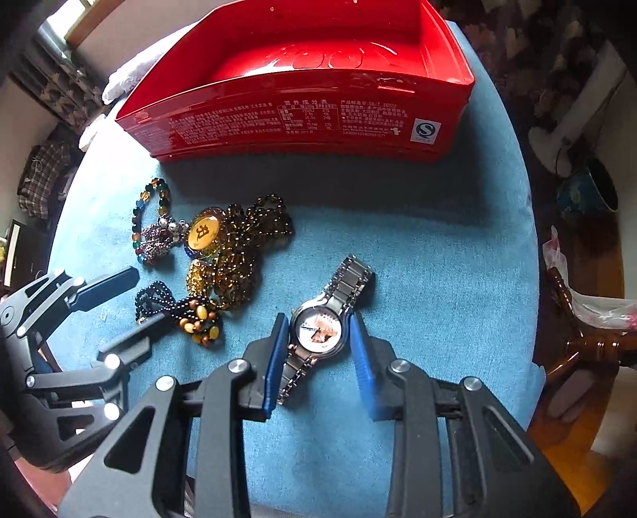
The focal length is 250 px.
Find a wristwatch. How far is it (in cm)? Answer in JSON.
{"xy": [319, 324], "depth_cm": 12.1}
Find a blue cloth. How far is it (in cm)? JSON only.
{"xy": [445, 234], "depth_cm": 13.0}
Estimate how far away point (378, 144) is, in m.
0.135
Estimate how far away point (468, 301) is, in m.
0.120
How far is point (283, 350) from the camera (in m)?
0.098
